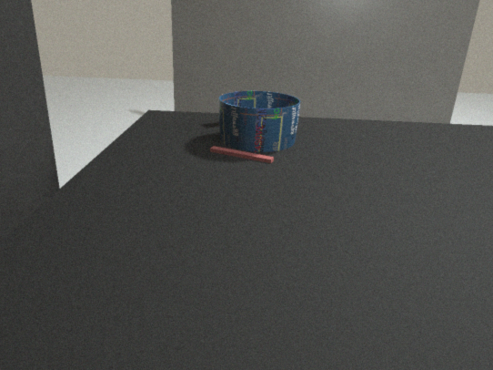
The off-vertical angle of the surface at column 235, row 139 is 5 degrees.
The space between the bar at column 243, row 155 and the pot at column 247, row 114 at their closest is 2.0 cm.
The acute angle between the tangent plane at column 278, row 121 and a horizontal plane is 88 degrees.
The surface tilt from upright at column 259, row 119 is 2 degrees.
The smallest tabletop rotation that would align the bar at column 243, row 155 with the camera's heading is 68 degrees.
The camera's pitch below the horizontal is 25 degrees.
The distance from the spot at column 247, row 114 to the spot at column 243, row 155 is 6.8 cm.
